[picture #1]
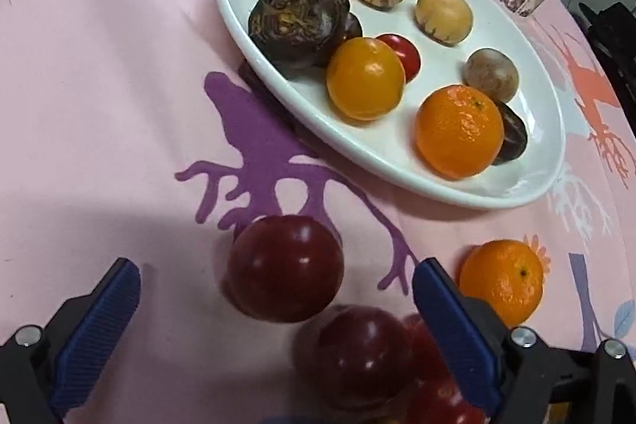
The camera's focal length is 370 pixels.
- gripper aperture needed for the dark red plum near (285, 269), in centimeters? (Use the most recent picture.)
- 3.9 centimeters, roughly.
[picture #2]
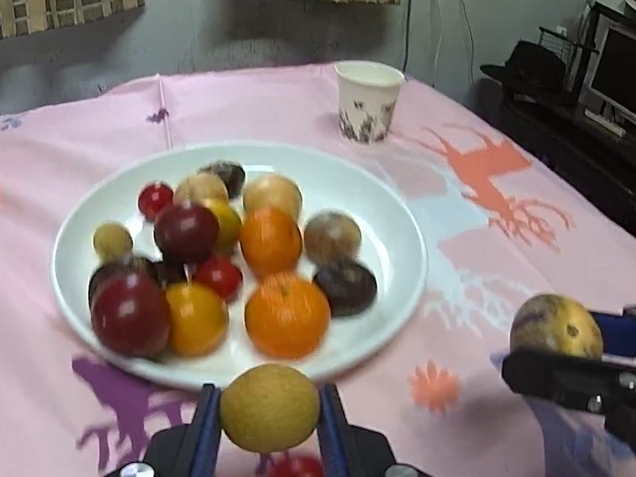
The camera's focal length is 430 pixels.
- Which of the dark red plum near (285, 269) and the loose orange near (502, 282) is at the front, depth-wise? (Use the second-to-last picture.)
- It's the dark red plum.
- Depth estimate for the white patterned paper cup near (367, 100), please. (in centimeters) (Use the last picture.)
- About 38.3 centimeters from the camera.
